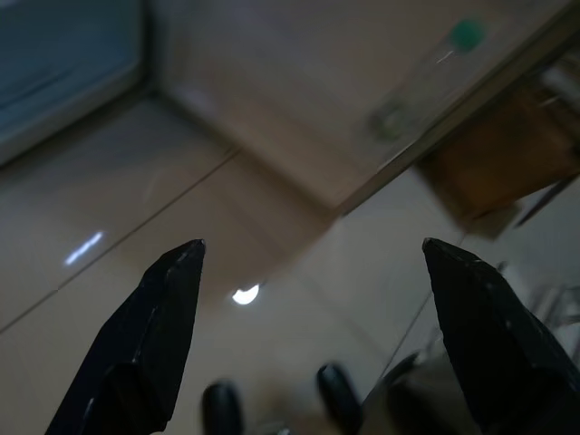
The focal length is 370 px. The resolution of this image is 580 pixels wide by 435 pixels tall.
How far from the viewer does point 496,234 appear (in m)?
1.05

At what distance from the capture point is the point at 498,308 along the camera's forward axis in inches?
2.96

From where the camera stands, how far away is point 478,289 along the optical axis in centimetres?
8.2

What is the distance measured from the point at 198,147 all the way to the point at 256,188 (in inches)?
6.52

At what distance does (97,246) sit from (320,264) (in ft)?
1.52

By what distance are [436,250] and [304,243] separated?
74.9 cm

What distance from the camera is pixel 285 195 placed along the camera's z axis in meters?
0.88

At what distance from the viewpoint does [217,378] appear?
67.8 centimetres

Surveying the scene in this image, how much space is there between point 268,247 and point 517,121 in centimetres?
62.9

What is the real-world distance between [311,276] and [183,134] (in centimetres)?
44.5

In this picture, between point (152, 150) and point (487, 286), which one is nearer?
point (487, 286)

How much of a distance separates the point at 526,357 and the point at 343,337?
2.551 feet

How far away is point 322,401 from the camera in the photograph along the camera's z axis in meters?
0.73

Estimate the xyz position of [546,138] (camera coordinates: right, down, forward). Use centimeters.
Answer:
(55.7, -17.2, 81.2)

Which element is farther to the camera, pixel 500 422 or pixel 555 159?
pixel 555 159

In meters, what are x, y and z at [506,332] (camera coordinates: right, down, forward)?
(0.041, 0.023, 0.072)

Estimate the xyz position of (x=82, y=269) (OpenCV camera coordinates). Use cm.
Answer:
(-39.1, 9.9, 67.5)

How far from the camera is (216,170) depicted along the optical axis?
85.8 cm

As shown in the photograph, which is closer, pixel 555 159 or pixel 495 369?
pixel 495 369

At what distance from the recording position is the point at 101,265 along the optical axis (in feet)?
2.27

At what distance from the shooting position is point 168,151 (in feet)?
2.75
